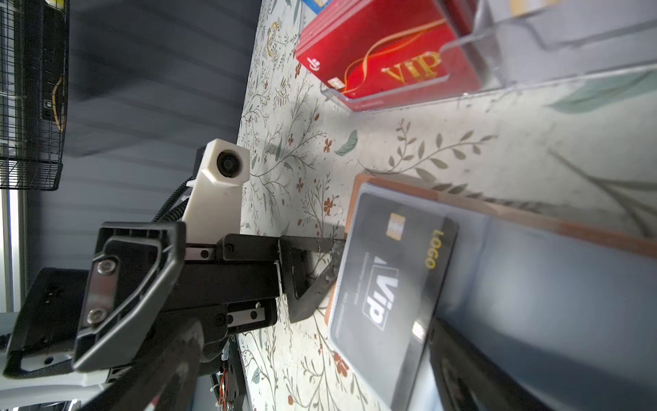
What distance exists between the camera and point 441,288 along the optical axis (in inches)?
3.62

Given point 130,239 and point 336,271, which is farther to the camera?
point 336,271

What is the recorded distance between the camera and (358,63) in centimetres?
11.9

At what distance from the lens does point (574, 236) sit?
0.07 meters

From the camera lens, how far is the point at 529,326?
7.0cm

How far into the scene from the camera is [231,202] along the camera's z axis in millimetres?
202

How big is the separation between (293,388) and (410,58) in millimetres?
245

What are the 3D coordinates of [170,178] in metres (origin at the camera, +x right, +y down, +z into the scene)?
(-0.348, -0.049, 0.552)

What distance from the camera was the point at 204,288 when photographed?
0.516 feet

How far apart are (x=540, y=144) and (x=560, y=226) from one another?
0.090 feet

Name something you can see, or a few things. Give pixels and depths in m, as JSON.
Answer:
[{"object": "black credit card", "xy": [387, 285], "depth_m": 0.114}]

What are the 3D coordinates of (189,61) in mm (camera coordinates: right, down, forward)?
(-274, -282, 499)

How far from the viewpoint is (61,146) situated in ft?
1.19

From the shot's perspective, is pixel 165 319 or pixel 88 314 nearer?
pixel 88 314

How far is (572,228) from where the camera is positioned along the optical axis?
0.227ft

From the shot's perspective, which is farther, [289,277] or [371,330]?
[289,277]

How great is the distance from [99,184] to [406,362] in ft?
2.12

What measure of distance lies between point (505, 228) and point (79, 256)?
0.74 metres
